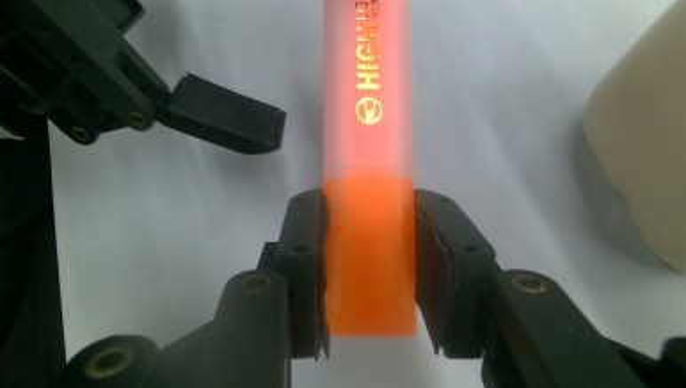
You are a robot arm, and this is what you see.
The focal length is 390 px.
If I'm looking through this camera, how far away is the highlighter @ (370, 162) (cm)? 8.6 cm.
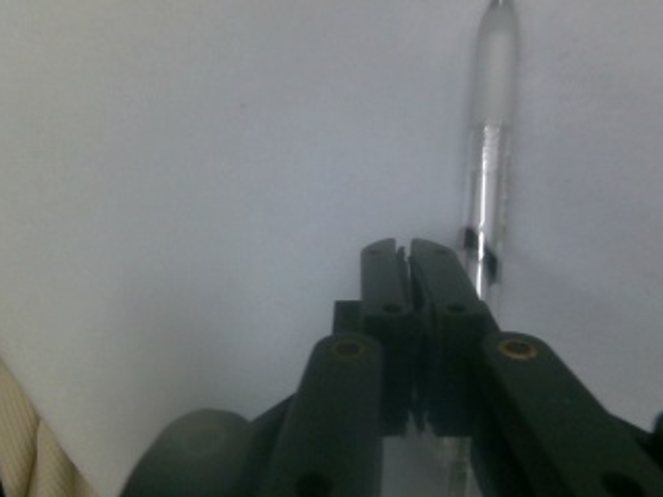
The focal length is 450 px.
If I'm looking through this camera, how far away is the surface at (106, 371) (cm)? 13.2 cm.
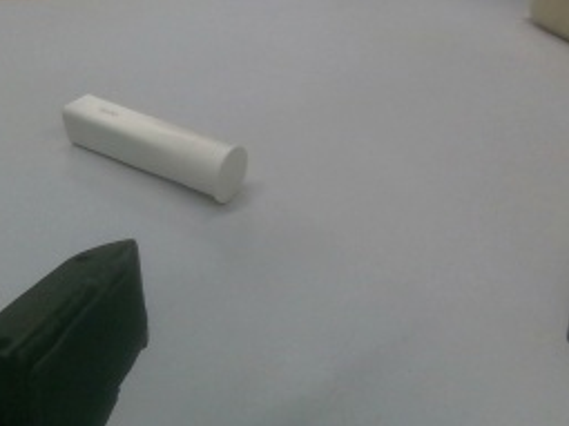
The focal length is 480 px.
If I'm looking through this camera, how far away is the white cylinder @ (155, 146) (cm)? 21.6 cm.
